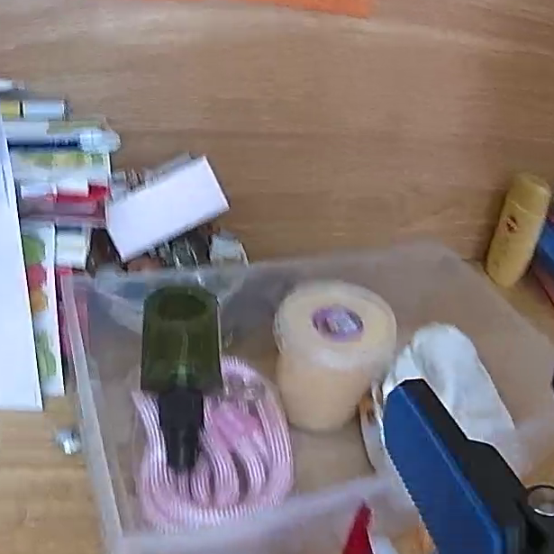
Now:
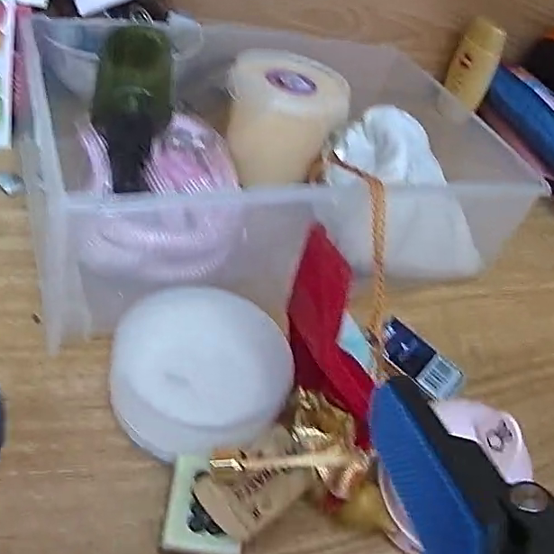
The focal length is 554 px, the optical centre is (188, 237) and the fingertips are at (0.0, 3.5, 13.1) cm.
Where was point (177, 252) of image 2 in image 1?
[232, 524]
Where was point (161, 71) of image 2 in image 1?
[207, 321]
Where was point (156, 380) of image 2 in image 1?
out of view
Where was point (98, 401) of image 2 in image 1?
out of view
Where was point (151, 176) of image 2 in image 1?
[205, 438]
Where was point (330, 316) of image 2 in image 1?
out of view
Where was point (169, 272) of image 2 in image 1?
[225, 546]
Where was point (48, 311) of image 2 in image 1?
out of view
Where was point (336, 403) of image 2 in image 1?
out of view
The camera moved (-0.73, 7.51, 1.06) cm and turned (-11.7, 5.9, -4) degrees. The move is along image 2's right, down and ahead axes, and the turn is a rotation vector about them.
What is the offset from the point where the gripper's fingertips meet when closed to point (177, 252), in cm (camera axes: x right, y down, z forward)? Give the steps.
In image 1: (232, 524)
Lens distortion: too large to triangulate
Depth by eye ≈ 19.8 cm
Right of the camera = (x − centre x) × depth ÷ focal length = (177 − 188) × 19.8 ÷ 554 = -0.4 cm
Down from the camera = (y − centre y) × depth ÷ focal length = (252 − 237) × 19.8 ÷ 554 = 0.5 cm
Offset = (right, down, depth) − fingertips = (-0.4, 0.5, 19.8) − (0.0, 3.5, 13.1) = (-0.4, -3.0, 6.7) cm
Between the fingers? no
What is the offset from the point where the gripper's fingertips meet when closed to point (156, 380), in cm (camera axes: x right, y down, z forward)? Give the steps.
In image 1: out of view, so can't triangulate
Depth by eye ≈ 17.9 cm
Right of the camera = (x − centre x) × depth ÷ focal length = (156 − 188) × 17.9 ÷ 554 = -1.0 cm
Down from the camera = (y − centre y) × depth ÷ focal length = (380 − 237) × 17.9 ÷ 554 = 4.6 cm
Offset = (right, down, depth) − fingertips = (-1.0, 4.6, 17.9) − (0.0, 3.5, 13.1) = (-1.0, 1.1, 4.8) cm
Between the fingers? no
